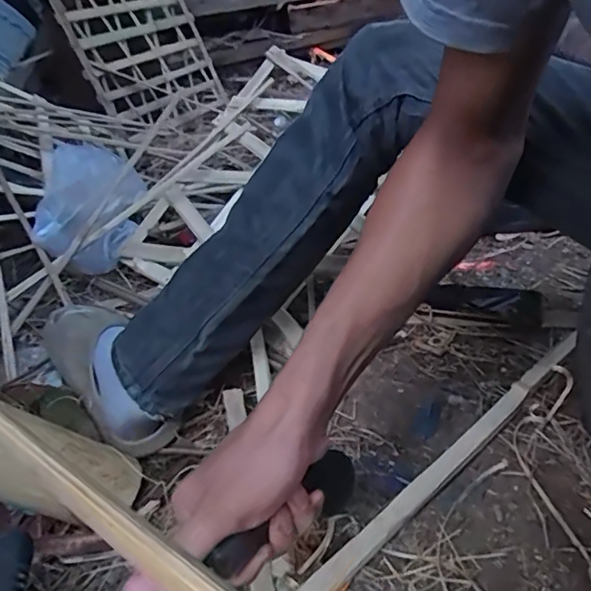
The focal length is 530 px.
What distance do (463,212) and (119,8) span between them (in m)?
1.27

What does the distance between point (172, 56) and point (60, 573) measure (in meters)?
1.36

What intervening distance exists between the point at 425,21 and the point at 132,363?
428mm

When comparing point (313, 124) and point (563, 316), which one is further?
point (563, 316)

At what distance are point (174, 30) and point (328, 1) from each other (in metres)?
0.80

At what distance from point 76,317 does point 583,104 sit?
0.60m

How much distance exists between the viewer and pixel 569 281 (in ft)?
2.52

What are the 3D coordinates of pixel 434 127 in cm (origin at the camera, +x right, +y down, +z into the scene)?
(9.8, -11.9, 37.4)

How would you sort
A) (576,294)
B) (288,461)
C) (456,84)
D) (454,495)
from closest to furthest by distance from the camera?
(288,461), (456,84), (454,495), (576,294)

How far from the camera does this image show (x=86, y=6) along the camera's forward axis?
123.4 cm

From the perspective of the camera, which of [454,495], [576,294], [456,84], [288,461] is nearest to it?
[288,461]

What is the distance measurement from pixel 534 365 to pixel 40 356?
0.63 meters

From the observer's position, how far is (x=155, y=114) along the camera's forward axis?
54.83 inches

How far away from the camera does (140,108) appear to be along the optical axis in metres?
1.35

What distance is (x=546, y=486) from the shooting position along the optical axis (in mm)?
486

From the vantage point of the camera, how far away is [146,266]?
868 mm

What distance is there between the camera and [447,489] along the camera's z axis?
0.48 m

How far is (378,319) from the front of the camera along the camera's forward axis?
13.71 inches

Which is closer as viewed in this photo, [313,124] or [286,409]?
[286,409]

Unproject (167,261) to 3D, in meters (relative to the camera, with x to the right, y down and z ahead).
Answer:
(-0.206, -0.055, 0.861)

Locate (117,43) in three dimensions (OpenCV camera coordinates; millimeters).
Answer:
(-434, -616, 1306)

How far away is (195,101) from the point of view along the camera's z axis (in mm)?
1531

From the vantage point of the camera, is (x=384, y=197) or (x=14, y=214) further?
(x=14, y=214)
